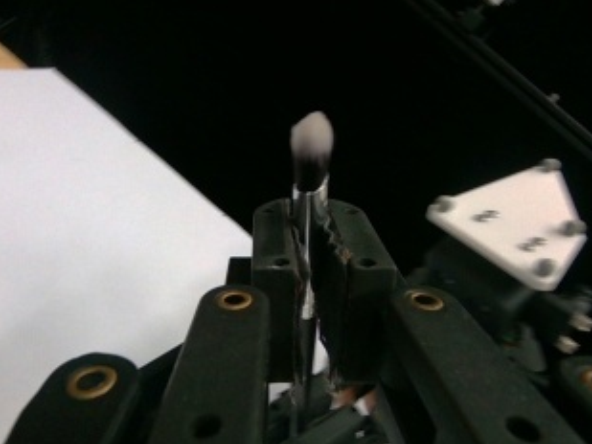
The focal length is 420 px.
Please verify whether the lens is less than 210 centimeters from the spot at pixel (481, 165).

Yes.

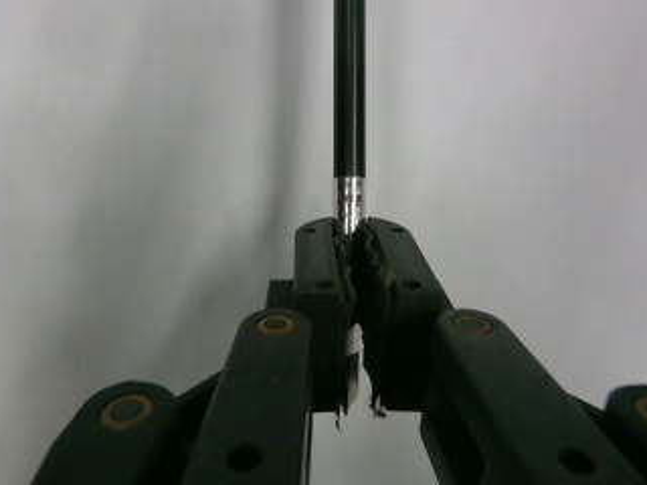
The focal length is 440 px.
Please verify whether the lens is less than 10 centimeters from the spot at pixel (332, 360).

Yes.

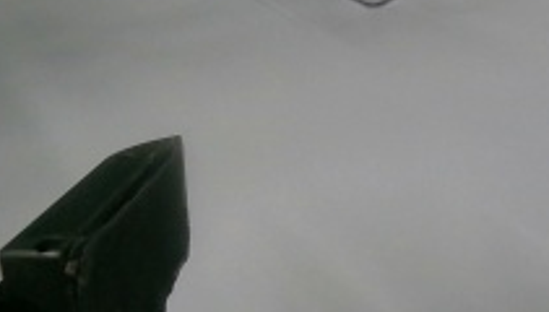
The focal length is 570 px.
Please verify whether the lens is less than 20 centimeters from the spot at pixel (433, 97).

No.

